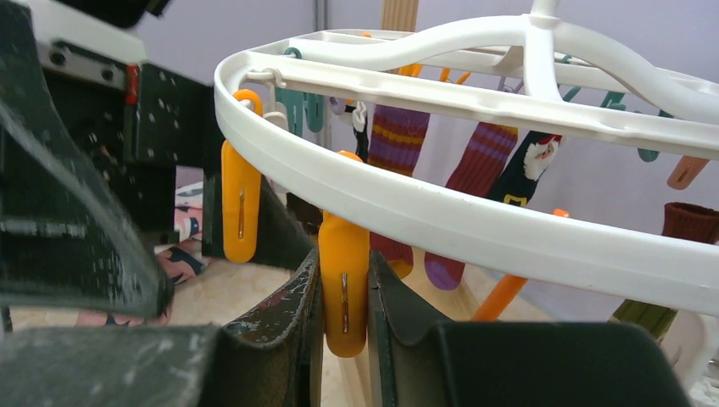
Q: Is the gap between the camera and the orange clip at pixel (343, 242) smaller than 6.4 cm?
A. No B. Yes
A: A
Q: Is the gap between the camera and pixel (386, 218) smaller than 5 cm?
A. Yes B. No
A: B
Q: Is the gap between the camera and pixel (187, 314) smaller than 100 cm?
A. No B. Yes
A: B
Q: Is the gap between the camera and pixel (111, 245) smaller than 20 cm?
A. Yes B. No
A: A
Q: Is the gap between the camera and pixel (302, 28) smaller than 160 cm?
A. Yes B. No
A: A
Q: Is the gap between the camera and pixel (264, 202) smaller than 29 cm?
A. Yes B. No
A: A
